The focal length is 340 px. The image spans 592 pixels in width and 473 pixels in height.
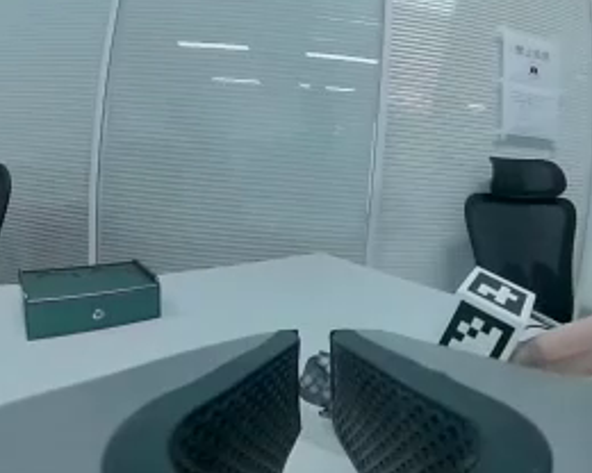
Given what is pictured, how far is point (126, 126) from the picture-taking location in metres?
1.139

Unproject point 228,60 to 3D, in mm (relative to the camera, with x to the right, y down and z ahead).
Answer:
(-247, -619, 1103)

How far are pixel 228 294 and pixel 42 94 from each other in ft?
3.608

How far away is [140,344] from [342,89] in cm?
102.2

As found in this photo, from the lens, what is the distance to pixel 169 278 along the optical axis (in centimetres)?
82.2

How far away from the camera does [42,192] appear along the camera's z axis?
1.170 m

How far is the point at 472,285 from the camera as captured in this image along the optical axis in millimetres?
296

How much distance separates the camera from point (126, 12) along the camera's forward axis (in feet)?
3.403

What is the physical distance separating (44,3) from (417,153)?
5.263 feet

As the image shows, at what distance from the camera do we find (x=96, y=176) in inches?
46.01

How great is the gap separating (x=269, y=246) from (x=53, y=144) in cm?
91.7

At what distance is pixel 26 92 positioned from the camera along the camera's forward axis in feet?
3.524

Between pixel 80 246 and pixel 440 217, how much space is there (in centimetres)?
139.1

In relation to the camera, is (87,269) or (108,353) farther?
(87,269)

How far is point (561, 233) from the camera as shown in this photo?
1.128 meters

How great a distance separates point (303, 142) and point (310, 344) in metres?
0.786

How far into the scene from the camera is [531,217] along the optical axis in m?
1.124

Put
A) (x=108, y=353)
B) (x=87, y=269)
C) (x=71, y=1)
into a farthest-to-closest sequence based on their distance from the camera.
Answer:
(x=71, y=1), (x=87, y=269), (x=108, y=353)

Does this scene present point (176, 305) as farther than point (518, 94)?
No

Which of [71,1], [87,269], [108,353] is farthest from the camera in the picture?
[71,1]

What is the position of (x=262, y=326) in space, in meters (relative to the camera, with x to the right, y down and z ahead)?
(-0.061, 0.169, 0.647)

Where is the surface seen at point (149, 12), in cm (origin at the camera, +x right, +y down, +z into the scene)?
(-55.9, -80.5, 104.3)

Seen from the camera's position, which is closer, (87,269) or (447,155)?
(87,269)
